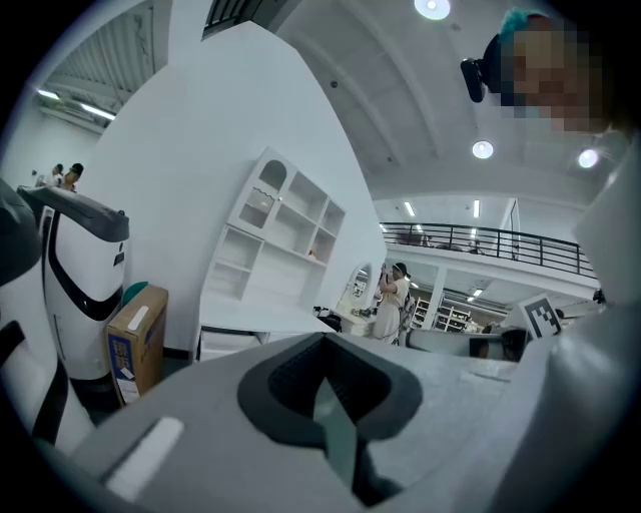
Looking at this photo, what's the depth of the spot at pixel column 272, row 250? It's roughly 134.1 centimeters from the lens.
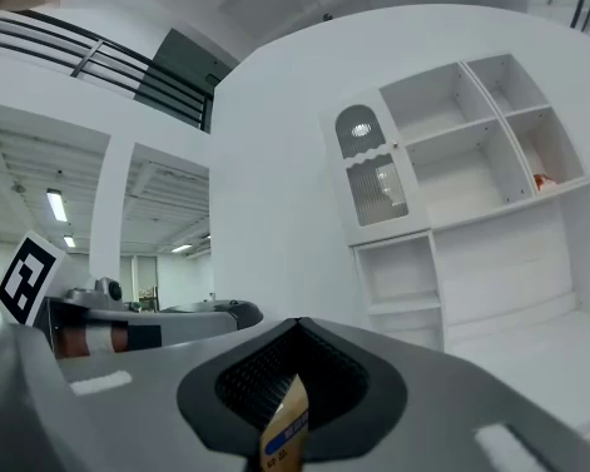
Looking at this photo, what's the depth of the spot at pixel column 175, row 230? It's roughly 439.1 centimeters from the lens.
